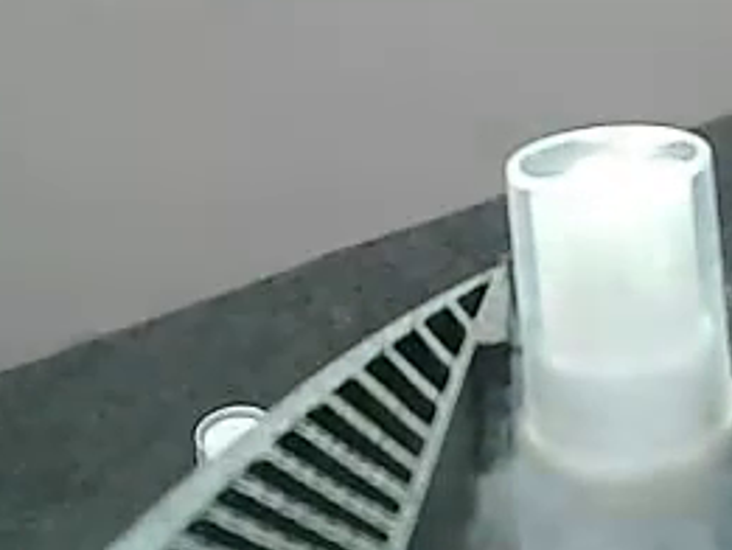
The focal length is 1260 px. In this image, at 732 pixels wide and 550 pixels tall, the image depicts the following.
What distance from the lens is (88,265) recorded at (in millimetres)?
511

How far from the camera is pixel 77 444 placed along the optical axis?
499 millimetres

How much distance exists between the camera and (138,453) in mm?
491

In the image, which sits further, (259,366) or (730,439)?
(259,366)

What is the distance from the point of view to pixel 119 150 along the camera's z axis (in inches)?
18.94

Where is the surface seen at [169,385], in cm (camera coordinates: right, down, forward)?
(-7.4, 4.1, 51.2)

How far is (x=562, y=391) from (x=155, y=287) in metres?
0.42

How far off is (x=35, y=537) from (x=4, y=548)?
10 mm

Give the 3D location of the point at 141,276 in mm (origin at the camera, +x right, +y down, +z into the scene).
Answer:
(-87, -1, 523)

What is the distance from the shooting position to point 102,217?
1.637 ft

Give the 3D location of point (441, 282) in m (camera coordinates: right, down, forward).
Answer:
(0.031, 0.003, 0.526)

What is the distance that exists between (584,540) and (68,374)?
1.385ft

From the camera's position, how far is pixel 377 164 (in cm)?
52.3

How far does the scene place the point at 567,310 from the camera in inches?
4.70

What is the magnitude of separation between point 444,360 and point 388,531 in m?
0.02

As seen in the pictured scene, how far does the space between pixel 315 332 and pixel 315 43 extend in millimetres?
117

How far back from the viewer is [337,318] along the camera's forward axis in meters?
0.52

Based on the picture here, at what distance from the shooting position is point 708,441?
0.12 meters
